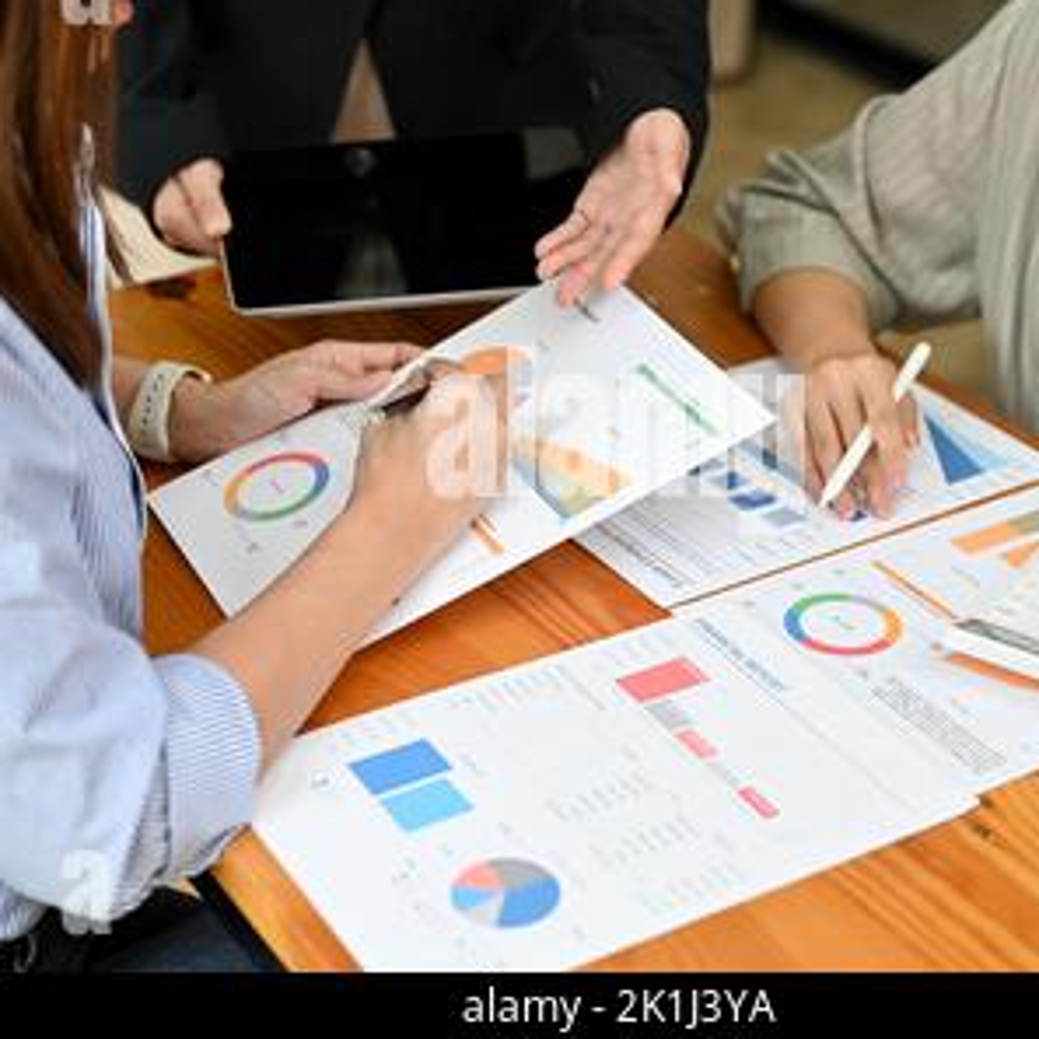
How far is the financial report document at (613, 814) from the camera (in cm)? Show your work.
Endpoints: (305, 895), (885, 705)
True span: about 31.9 cm
Apparent span = sqrt((885 - 305)^2 + (895 - 705)^2) = 610 px
Focal length: about 1780 px
Depth = focal length * true span / apparent span = 1780 * 31.9 / 610 = 93.1 cm
